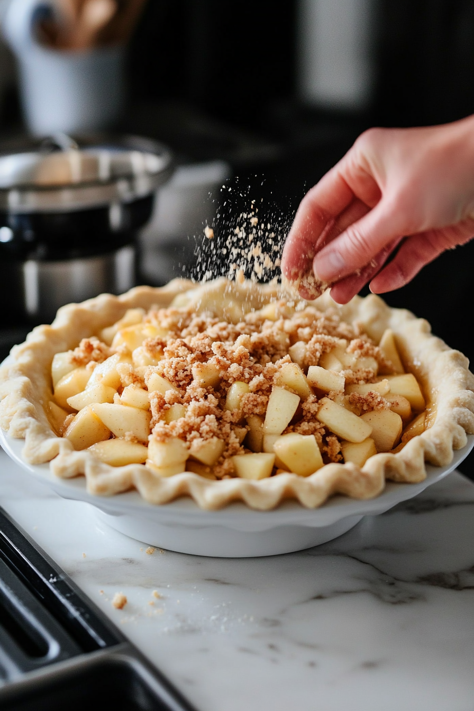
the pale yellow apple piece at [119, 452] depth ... 571 millimetres
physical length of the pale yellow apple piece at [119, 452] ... 31 millimetres
